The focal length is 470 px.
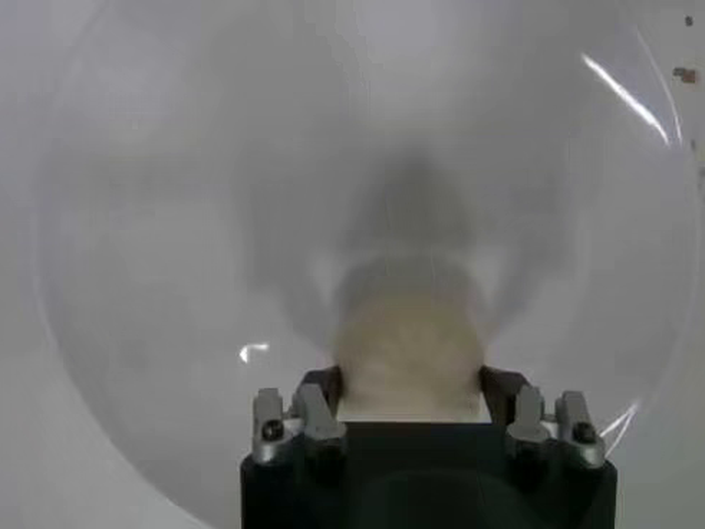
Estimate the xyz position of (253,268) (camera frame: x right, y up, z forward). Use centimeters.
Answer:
(-4.8, -0.2, 23.7)

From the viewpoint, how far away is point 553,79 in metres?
0.228

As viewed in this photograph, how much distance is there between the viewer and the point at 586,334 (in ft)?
0.802

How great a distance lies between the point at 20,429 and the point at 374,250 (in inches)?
7.55

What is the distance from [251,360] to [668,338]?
0.218 m

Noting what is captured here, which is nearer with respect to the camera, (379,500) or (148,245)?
(379,500)

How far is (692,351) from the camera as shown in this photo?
0.835 feet

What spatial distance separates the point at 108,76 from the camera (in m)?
0.227

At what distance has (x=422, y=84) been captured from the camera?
234 mm

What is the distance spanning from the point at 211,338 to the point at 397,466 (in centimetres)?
12.8

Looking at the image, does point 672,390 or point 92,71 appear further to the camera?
point 672,390

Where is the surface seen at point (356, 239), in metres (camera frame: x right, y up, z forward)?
(0.003, 0.013, 0.239)

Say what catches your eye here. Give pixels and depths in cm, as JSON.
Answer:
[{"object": "plate", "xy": [141, 216], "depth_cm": 23.2}]

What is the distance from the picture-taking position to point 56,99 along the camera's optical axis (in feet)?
0.747

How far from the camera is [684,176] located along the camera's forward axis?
8.79 inches

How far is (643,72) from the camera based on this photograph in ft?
0.712

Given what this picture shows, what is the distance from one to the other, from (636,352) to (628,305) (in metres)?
0.026

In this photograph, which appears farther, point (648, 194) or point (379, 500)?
point (648, 194)
